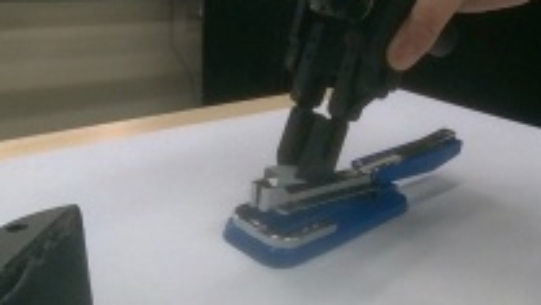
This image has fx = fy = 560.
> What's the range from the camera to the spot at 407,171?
around 16.2 in
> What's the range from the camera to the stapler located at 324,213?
around 13.8 in
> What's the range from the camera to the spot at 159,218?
around 14.2 in
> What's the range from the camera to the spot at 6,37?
around 60.8 in
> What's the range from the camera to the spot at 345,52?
around 13.0 in
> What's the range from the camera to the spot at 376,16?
around 12.2 in
